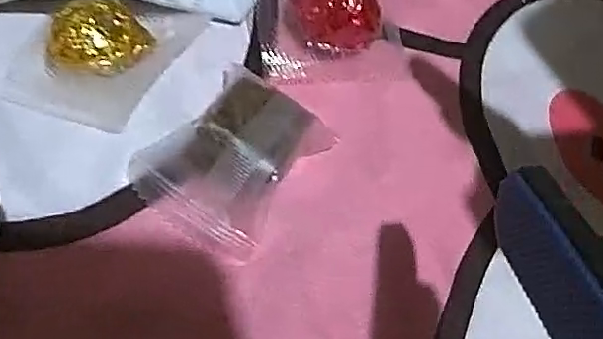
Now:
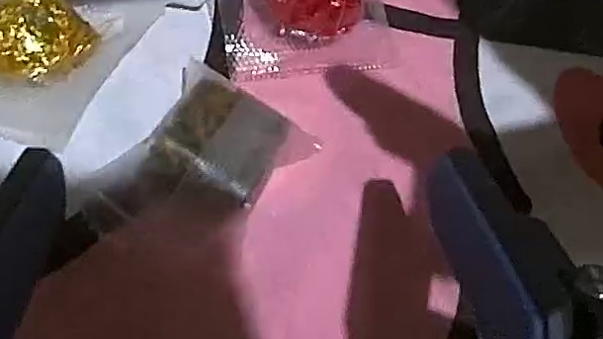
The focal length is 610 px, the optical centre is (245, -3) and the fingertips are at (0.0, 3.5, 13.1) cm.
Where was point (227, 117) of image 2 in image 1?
[261, 109]
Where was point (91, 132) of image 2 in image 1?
[145, 118]
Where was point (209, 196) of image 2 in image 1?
[242, 172]
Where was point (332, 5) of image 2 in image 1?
[353, 23]
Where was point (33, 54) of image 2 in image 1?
[100, 49]
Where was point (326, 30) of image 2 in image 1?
[348, 44]
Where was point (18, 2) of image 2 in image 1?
[89, 6]
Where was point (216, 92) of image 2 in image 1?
[253, 89]
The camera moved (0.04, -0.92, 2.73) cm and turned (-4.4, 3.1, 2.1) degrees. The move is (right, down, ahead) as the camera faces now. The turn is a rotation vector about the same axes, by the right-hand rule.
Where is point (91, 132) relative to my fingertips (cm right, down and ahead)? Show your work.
In image 1: (145, 118)
Lens distortion: small
Without the rotation = (145, 118) rotated by (4.4, -3.1, -2.1) degrees = (116, 75)
Shift in y = 75 − 132 = -57 px
Pixels from centre = 75 − (-3) = 78 px
Depth = (focal length × move down − pixels from centre × move ahead) ÷ shift = (610 × (-0.92) − 78 × 2.73) ÷ (-57) = (-561.2 − 212.94) ÷ (-57) = -774.14 ÷ (-57) = 13.6 cm
Right of the camera ≈ -3.6 cm
Down from the camera ≈ 3.1 cm
From the fingertips = (right, down, depth) − fingertips = (-3.6, 3.1, 13.6) − (0.0, 3.5, 13.1) = (-3.6, -0.4, 0.5) cm
Between the fingers? maybe
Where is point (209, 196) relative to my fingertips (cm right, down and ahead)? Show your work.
In image 1: (242, 172)
Lens distortion: small
Without the rotation = (242, 172) rotated by (4.4, -3.1, -2.1) degrees = (215, 123)
Shift in y = 123 − 196 = -73 px
Pixels from centre = 123 − (-3) = 126 px
Depth = (focal length × move down − pixels from centre × move ahead) ÷ shift = (610 × (-0.92) − 126 × 2.73) ÷ (-73) = (-561.2 − 343.98) ÷ (-73) = -905.18 ÷ (-73) = 12.4 cm
Right of the camera ≈ -0.8 cm
Down from the camera ≈ 4.2 cm
From the fingertips = (right, down, depth) − fingertips = (-0.8, 4.2, 12.4) − (0.0, 3.5, 13.1) = (-0.8, 0.7, -0.7) cm
Between the fingers? yes
